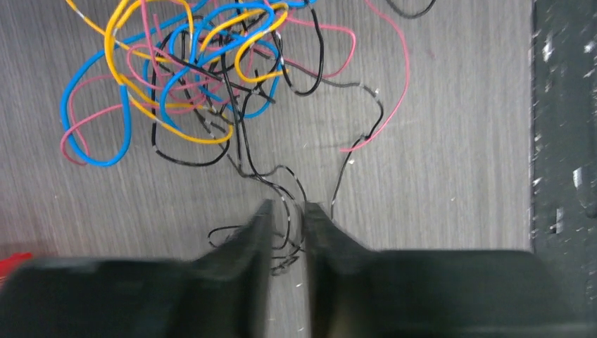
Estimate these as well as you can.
the spot at pixel (334, 17) distance to camera - 0.194 m.
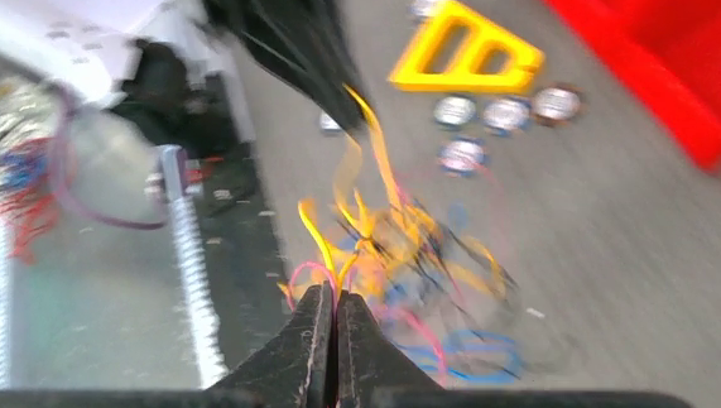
the spot at pixel (321, 359) distance to camera - 0.095 m.
